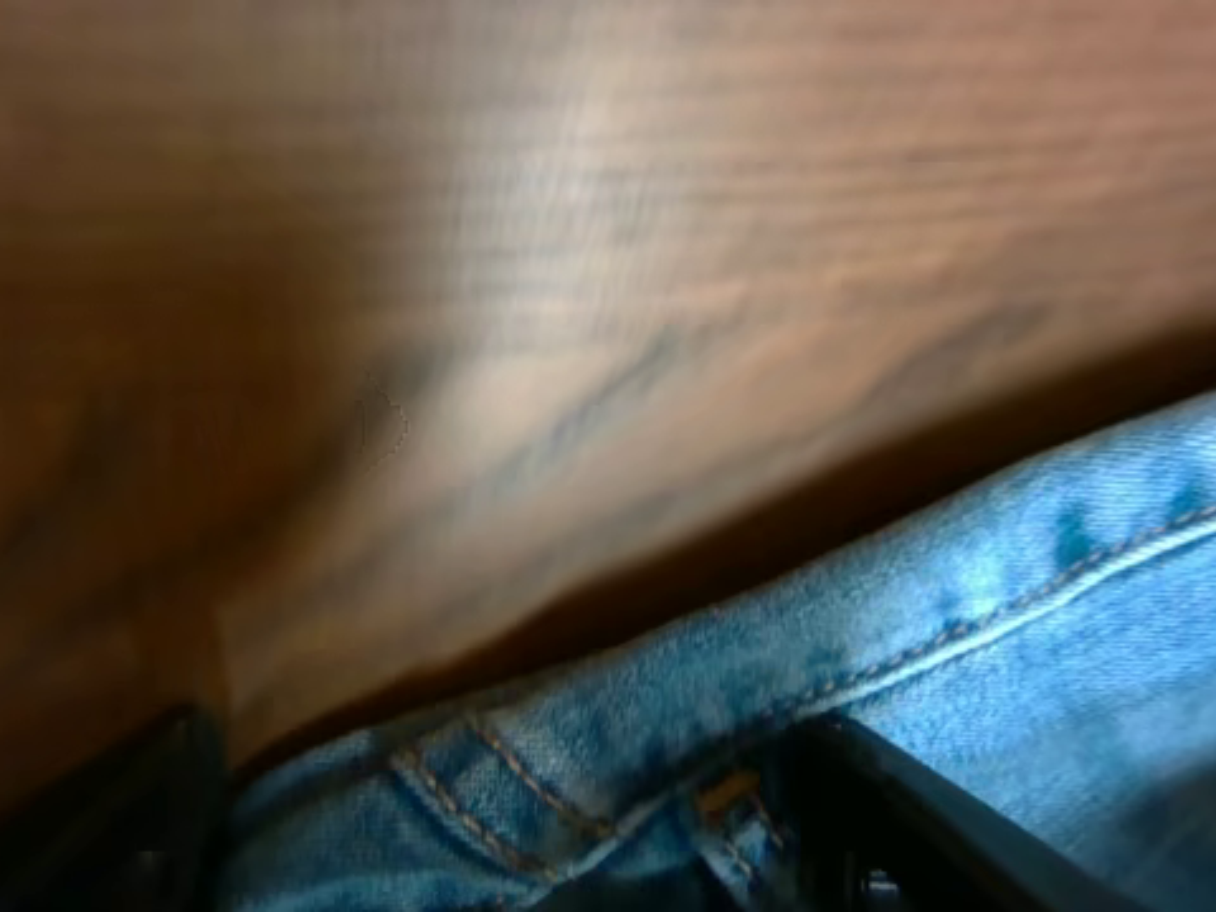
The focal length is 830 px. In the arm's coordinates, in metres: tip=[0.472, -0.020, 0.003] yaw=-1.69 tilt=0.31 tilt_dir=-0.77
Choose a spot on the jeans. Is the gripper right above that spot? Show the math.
Jeans: pixel (1065, 634)
Where the gripper would land: (510, 748)
Offset right in the image ≈ 0.075 m
Offset up in the image ≈ 0.008 m
Image right, in the arm's axes = (cos(yaw), sin(yaw)) = (cos(-1.69), sin(-1.69)) = (-0.119, -0.993)
Image up, in the arm's axes = (-sin(yaw), cos(yaw)) = (0.993, -0.119)
Move = offset right × image right + offset up × image up = 0.075 × (-0.119, -0.993) + 0.008 × (0.993, -0.119) = (-0.001, -0.075) m
Goal = tip + move = (0.472, -0.020) + (-0.001, -0.075) = (0.471, -0.095) m
Distance to move = √((-0.001)² + (-0.075)²) = 0.075 m
Lined up (within 0.02 m)? 0.075 ≥ 0.02, so no
